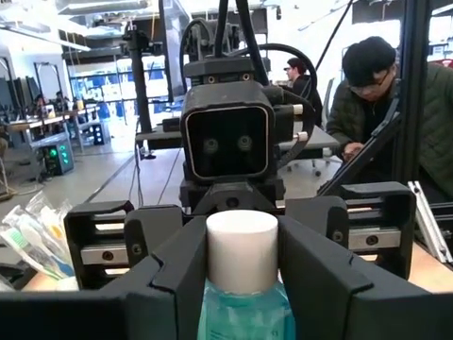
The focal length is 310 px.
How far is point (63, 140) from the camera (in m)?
4.598
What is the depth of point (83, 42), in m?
5.173
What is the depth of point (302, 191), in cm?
309.9
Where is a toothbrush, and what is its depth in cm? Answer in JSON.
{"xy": [11, 235], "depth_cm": 35.5}
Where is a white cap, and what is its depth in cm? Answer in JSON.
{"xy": [242, 229], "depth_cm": 9.0}
